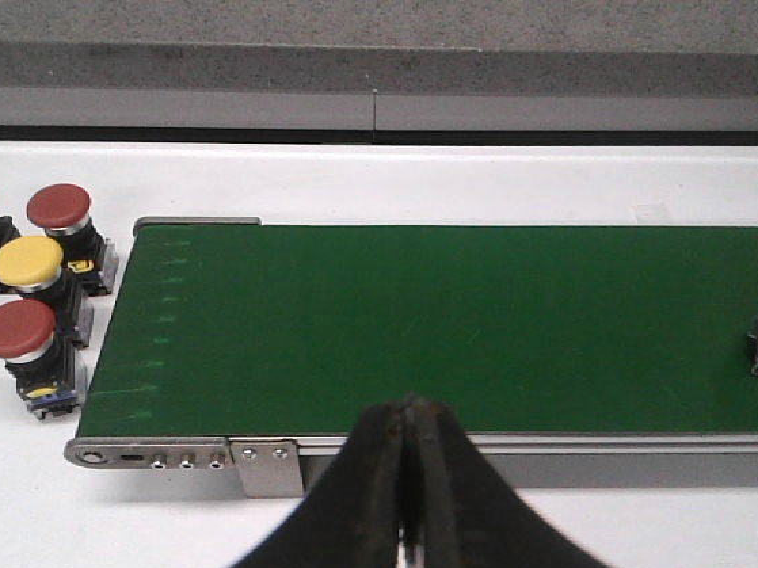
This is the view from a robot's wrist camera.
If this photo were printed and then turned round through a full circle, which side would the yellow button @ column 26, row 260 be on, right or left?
left

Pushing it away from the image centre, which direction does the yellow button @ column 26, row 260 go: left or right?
left

